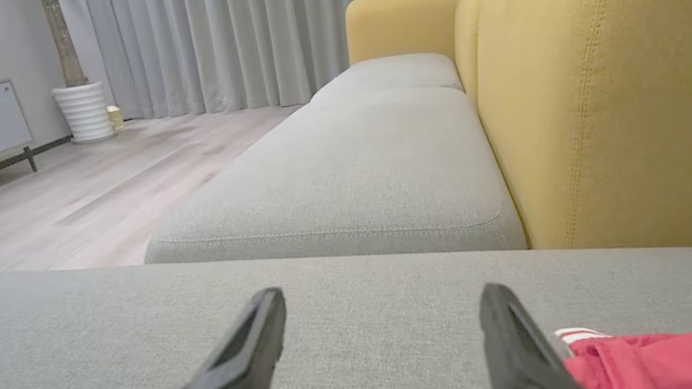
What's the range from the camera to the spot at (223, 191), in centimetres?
80.9 cm
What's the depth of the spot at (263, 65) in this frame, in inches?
157.8 in
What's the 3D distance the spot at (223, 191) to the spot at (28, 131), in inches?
101.0 in
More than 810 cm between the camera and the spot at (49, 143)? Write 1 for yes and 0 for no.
0
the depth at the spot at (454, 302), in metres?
0.374 m
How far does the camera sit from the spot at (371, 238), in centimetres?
65.2 cm
